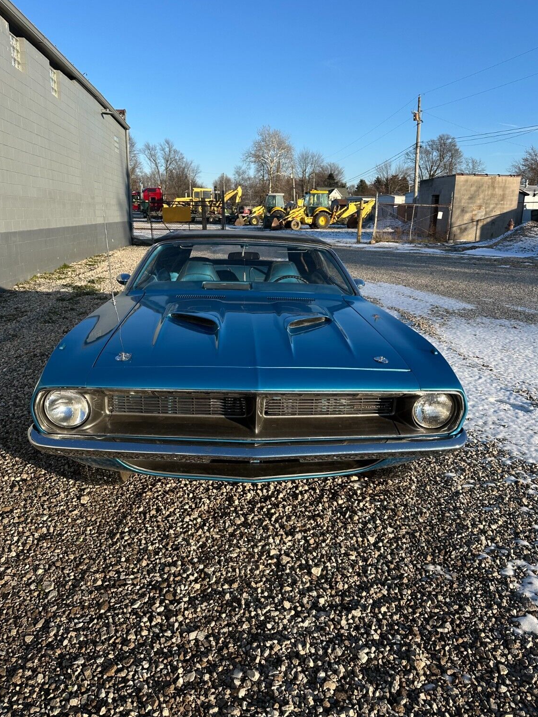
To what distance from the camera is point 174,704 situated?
1568 millimetres

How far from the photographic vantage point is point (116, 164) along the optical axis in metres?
19.0

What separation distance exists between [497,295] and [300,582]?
358 inches

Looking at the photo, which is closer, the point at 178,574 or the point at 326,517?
the point at 178,574

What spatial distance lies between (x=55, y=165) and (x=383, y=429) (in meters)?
11.8

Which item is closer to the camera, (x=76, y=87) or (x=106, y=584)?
(x=106, y=584)

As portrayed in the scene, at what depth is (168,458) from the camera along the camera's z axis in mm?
2091

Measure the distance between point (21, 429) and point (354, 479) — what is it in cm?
221

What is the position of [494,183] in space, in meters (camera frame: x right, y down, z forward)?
(12.06, -9.38, 27.28)

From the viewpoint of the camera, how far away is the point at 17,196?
915 centimetres

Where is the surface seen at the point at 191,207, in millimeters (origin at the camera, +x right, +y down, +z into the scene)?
(-5044, -9893, 33238)

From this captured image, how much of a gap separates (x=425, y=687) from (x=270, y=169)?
7097 cm

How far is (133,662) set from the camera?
5.61 feet

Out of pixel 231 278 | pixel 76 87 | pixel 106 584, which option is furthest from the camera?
pixel 76 87

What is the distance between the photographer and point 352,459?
7.16 feet

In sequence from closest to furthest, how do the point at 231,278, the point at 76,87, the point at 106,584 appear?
the point at 106,584 < the point at 231,278 < the point at 76,87

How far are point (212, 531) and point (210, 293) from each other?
1494 mm

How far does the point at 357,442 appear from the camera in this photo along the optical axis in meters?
2.19

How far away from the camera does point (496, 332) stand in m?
6.63

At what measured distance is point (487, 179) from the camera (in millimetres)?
27232

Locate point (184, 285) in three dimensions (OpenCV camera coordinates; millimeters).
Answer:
(-569, -494, 3434)

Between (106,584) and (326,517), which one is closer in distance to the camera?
(106,584)

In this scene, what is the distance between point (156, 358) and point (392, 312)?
6.04 m
